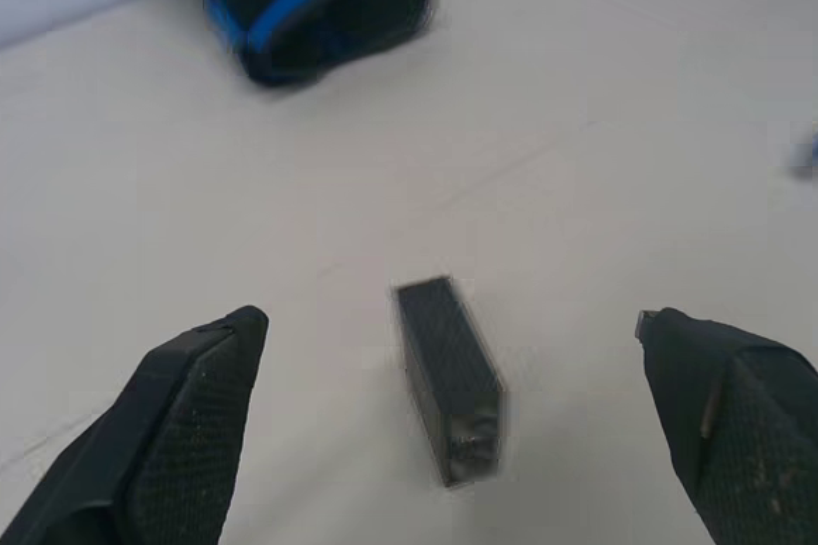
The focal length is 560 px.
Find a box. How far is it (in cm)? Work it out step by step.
Pixel: (448, 376)
Endpoints: (421, 282), (486, 475)
Size in the image = √((486 - 421)² + (475 - 282)²) = 204 px
Actual size ≈ 6.2 cm
Distance from the camera = focal length × actual size / size in the image = 560 × 6.2 / 204 = 17.0 cm
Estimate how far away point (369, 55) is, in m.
0.359
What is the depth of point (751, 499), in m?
0.068
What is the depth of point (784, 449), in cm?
6.2
